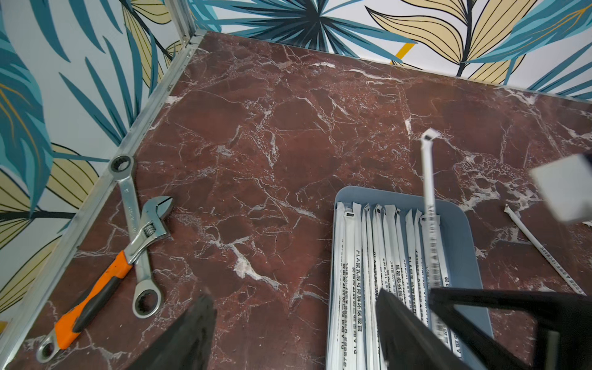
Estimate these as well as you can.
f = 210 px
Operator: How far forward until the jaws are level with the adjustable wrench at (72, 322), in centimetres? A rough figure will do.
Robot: 8
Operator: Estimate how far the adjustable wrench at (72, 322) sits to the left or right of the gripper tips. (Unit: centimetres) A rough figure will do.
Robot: left: 25
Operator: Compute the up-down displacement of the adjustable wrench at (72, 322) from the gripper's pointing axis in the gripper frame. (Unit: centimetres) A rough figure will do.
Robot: down: 15
